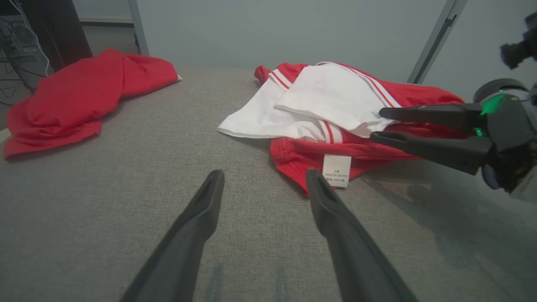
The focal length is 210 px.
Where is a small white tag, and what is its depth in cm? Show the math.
Location: (336, 164)
Endpoints: (322, 169), (349, 172)
Apparent size = sqrt((349 - 322)**2 + (172 - 169)**2) = 27 px
Real size ~ 2.6 cm
Distance from the camera = focal length * real size / apparent size = 210 * 2.6 / 27 = 20.2 cm
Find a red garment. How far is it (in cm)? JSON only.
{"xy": [55, 118], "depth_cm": 21.7}
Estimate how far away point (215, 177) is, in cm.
9.5
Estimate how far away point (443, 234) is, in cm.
18.2
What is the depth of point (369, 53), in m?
0.694
